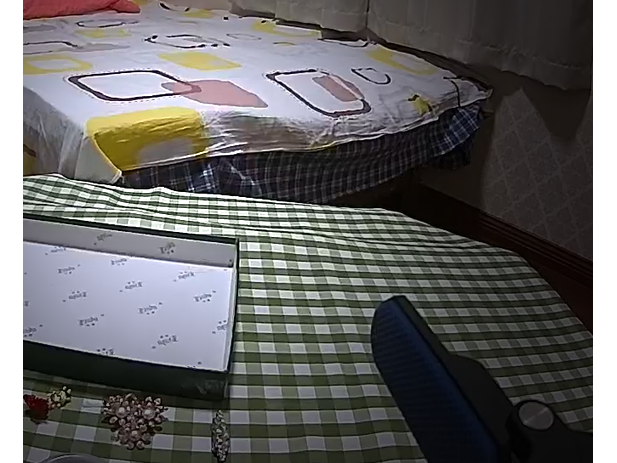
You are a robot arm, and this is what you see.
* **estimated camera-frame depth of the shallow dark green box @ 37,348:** 14.4 in
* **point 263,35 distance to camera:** 73.3 in
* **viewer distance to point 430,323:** 21.6 in
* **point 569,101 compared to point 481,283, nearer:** Point 481,283
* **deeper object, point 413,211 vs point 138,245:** Point 413,211
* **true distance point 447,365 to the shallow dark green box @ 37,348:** 14.3 in
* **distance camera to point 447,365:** 3.8 in
